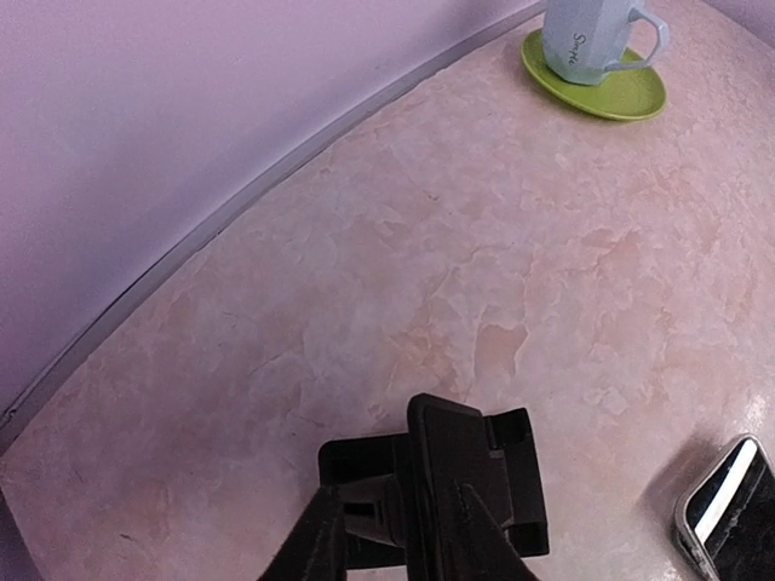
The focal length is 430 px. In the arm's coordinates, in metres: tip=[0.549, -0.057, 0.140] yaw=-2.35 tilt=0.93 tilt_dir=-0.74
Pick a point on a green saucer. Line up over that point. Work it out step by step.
Green saucer: at (633, 96)
Where the gripper would land: (396, 501)
Offset right in the image ≈ 0.233 m
Offset up in the image ≈ 0.317 m
Image right, in the arm's axes = (cos(yaw), sin(yaw)) = (cos(-2.35), sin(-2.35)) = (-0.703, -0.711)
Image up, in the arm's axes = (-sin(yaw), cos(yaw)) = (0.711, -0.703)
Move = offset right × image right + offset up × image up = 0.233 × (-0.703, -0.711) + 0.317 × (0.711, -0.703) = (0.062, -0.389) m
Target = tip + move = (0.549, -0.057) + (0.062, -0.389) = (0.611, -0.446) m
Distance to move = √(0.062² + (-0.389)²) = 0.394 m
Lined up already (within 0.02 m)? 0.394 ≥ 0.02, so no
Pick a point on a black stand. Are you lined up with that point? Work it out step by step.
Black stand: at (440, 499)
Where the gripper would land: (396, 501)
Offset right in the image ≈ 0.011 m
Offset up in the image ≈ 0.000 m
Image right, in the arm's axes = (cos(yaw), sin(yaw)) = (cos(-2.35), sin(-2.35)) = (-0.703, -0.711)
Image up, in the arm's axes = (-sin(yaw), cos(yaw)) = (0.711, -0.703)
Move = offset right × image right + offset up × image up = 0.011 × (-0.703, -0.711) + 0.000 × (0.711, -0.703) = (-0.008, -0.008) m
Target = tip + move = (0.549, -0.057) + (-0.008, -0.008) = (0.541, -0.065) m
Distance to move = √((-0.008)² + (-0.008)²) = 0.011 m
Lined up (within 0.02 m)? 0.011 < 0.02, so yes
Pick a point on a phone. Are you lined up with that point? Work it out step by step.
Phone: at (724, 515)
Where the gripper would land: (396, 501)
Offset right in the image ≈ 0.183 m
Offset up in the image ≈ -0.039 m
Image right, in the arm's axes = (cos(yaw), sin(yaw)) = (cos(-2.35), sin(-2.35)) = (-0.703, -0.711)
Image up, in the arm's axes = (-sin(yaw), cos(yaw)) = (0.711, -0.703)
Move = offset right × image right + offset up × image up = 0.183 × (-0.703, -0.711) + (-0.039) × (0.711, -0.703) = (-0.156, -0.103) m
Target = tip + move = (0.549, -0.057) + (-0.156, -0.103) = (0.393, -0.160) m
Distance to move = √((-0.156)² + (-0.103)²) = 0.187 m
Lined up (within 0.02 m)? 0.187 ≥ 0.02, so no
